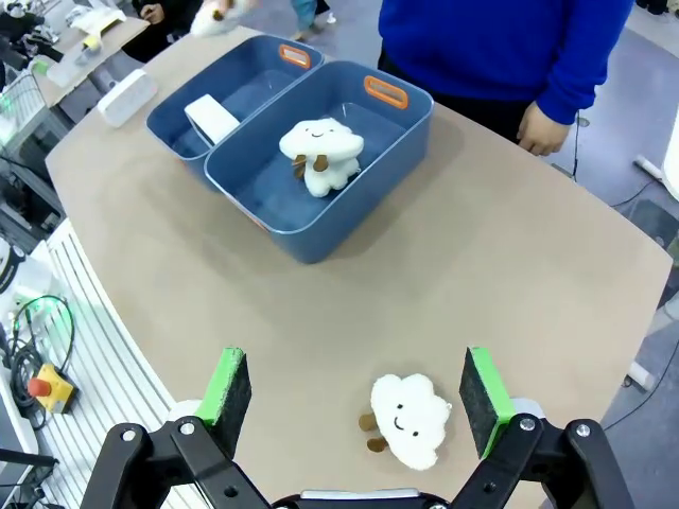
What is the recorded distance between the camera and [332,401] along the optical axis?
0.42 metres

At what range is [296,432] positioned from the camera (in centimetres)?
40.8

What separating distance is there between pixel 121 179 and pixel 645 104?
2.48 meters

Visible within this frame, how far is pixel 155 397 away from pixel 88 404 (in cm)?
17.8

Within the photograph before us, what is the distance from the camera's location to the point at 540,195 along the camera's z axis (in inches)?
19.08

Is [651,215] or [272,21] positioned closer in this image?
[651,215]

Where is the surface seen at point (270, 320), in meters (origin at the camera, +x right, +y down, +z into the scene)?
(-0.088, 0.073, 0.473)

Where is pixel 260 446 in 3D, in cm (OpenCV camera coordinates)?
(-9.3, 21.5, 40.6)

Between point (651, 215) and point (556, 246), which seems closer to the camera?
point (556, 246)

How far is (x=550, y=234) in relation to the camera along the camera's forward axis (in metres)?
0.46

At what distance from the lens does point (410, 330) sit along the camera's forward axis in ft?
1.44

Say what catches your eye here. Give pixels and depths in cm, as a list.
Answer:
- cloud plush [410,419]: 36.1 cm

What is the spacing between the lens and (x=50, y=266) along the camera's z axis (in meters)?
0.79

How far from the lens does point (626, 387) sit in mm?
1051

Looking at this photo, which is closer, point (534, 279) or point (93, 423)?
point (534, 279)

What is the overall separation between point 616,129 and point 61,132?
279.3 centimetres

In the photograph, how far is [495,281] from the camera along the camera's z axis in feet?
1.46

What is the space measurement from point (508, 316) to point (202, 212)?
46.0cm
